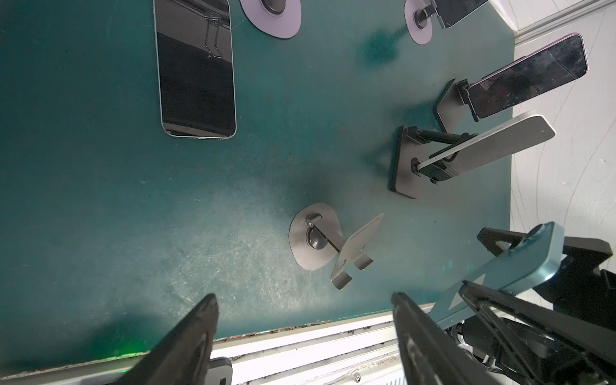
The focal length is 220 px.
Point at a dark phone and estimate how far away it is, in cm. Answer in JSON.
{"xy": [557, 64], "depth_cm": 34.9}
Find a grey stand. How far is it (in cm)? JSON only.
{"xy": [317, 241], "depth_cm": 29.4}
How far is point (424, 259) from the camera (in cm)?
42.0
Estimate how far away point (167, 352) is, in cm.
6.3
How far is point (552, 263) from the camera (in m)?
0.140
